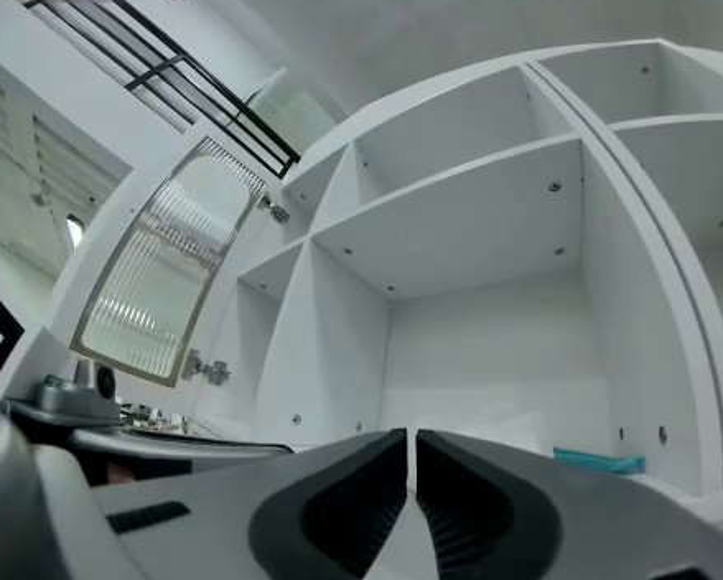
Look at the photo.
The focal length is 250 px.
Checking: how far is the spot at pixel column 340, row 116 from my camera right now?
329.0cm.
Can you tell if the spot at pixel column 483, row 116 is more than 20cm away from the camera? (Y/N)
Y.
does the spot at pixel column 386, row 412 sit closer to the lens than the spot at pixel column 287, row 379 does
(Y/N)
N.
